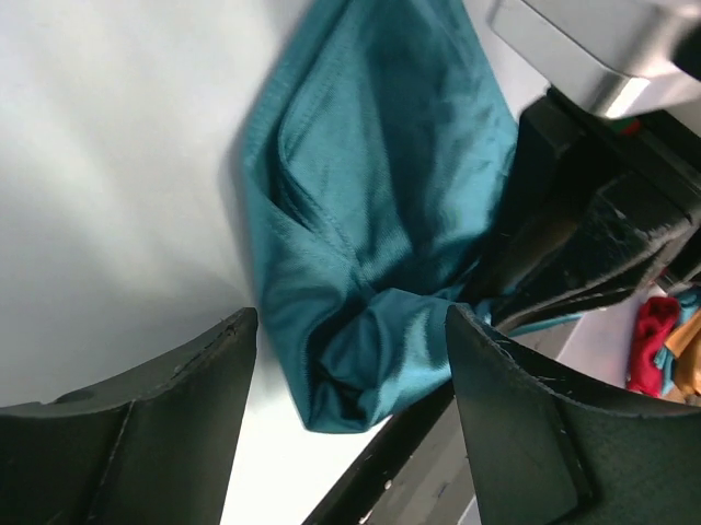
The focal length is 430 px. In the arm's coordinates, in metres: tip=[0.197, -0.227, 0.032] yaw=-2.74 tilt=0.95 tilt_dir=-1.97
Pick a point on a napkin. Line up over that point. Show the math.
Napkin: pixel (372, 219)
Spot straight below the gripper: (308, 301)
Gap right in the image ≈ 0.042 m
Gap up in the image ≈ 0.025 m
Image right, in the arm's axes = (cos(yaw), sin(yaw)) = (cos(-2.74), sin(-2.74)) = (-0.920, -0.391)
Image up, in the arm's axes = (-sin(yaw), cos(yaw)) = (0.391, -0.920)
Move = gap right · image right + gap up · image up = 0.042 · (-0.920, -0.391) + 0.025 · (0.391, -0.920) = (-0.029, -0.039) m
New position = tip + move = (0.197, -0.227) + (-0.029, -0.039) = (0.168, -0.266) m
Distance to move = √((-0.029)² + (-0.039)²) = 0.049 m
Lined up already (within 0.02 m)? 0.049 ≥ 0.02, so no
